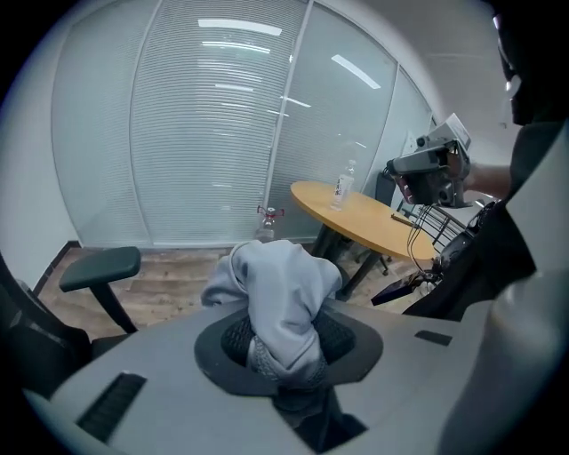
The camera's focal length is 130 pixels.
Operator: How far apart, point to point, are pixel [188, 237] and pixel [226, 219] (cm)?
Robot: 42.5 centimetres
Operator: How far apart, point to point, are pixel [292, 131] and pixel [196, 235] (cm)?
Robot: 124.6 centimetres
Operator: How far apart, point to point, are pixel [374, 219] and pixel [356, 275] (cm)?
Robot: 52.5 centimetres
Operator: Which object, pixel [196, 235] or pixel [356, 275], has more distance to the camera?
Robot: Pixel [196, 235]
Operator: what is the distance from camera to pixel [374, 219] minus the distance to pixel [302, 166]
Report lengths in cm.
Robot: -45.2 centimetres
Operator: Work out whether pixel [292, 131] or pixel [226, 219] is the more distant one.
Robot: Pixel [226, 219]
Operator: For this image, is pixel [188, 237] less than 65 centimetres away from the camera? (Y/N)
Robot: N
